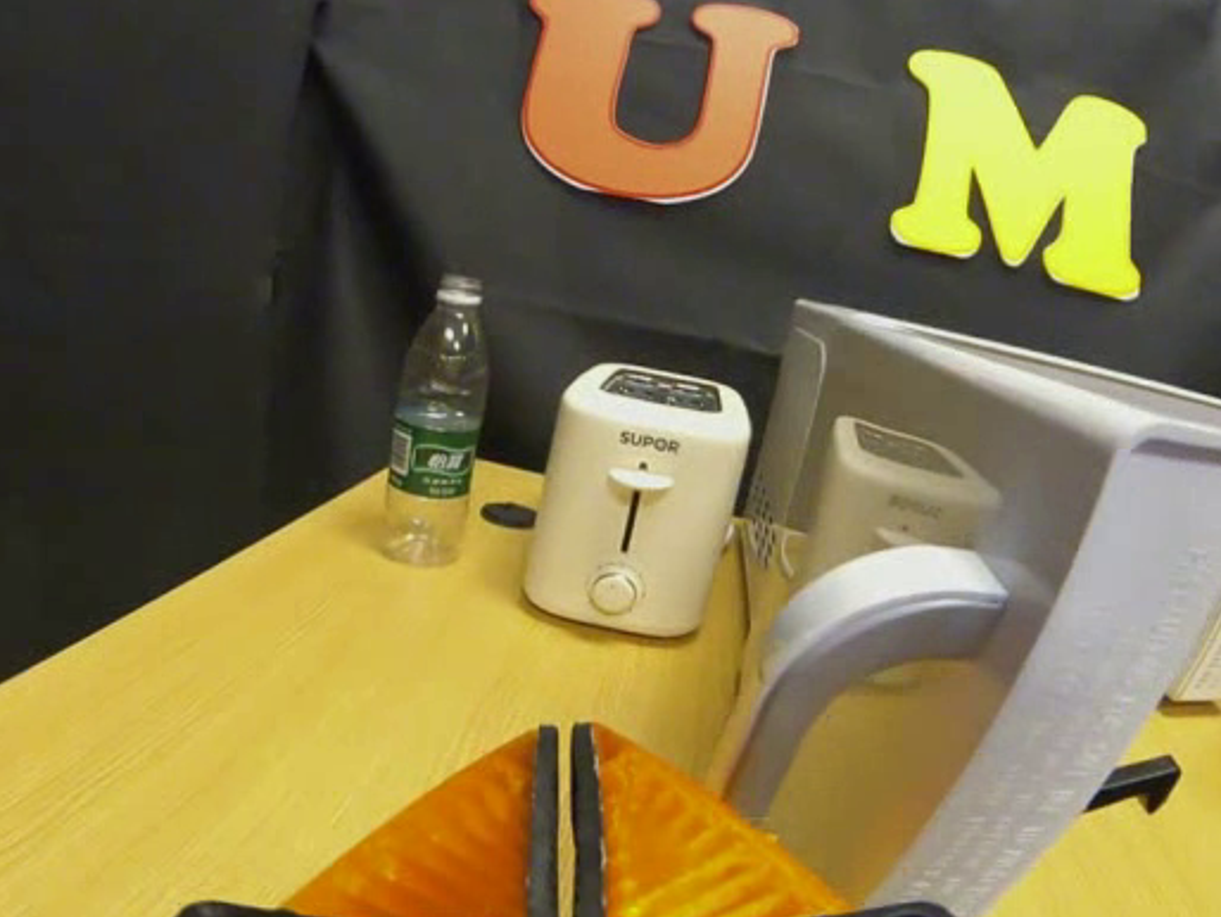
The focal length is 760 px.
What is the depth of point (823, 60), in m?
0.73
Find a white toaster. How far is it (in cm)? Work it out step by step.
Pixel: (647, 454)
Edge pixels: (545, 479), (731, 520)
Apparent size = sqrt((731 - 545)^2 + (520 - 479)^2) = 190 px
Physical size: about 11.0 cm
Distance = focal length * physical size / apparent size = 760 * 11.0 / 190 = 44.0 cm
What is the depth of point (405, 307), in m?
0.80
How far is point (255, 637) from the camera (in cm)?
36.1
